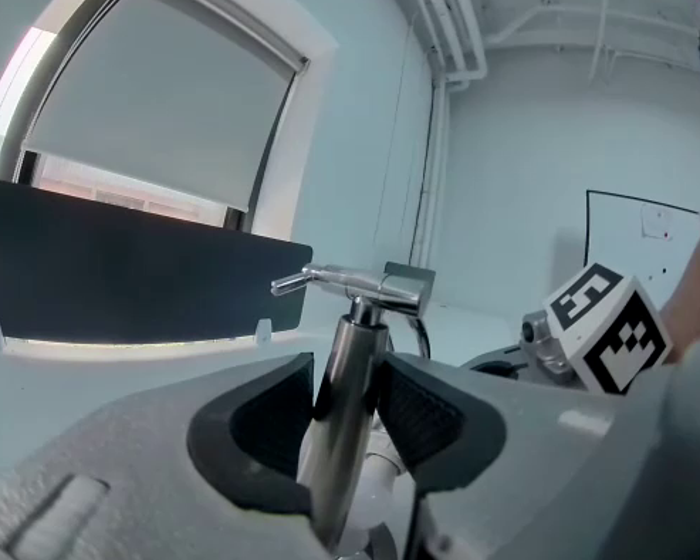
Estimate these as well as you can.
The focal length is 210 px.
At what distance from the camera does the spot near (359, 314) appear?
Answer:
0.096 metres
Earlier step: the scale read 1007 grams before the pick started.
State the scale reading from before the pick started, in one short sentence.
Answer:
The scale read 1007 grams.
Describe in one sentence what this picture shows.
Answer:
A gripper with dark pads is around a shiny metal cylinder with a crosswise top in a pale room with a shaded window, a dark panel and a marker cube off to the right.
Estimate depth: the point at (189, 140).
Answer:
0.464 metres
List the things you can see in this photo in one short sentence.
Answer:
There are gripper jaws, a shiny metal object with a T-shaped top, a cube with black-and-white markers, a window with a blind, a dark panel, a whiteboard and pipes.
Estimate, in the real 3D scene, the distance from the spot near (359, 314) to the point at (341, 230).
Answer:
0.729 metres
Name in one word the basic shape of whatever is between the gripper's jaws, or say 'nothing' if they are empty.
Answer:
Cylinder
